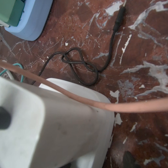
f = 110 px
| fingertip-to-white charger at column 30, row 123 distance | 7.0 centimetres |
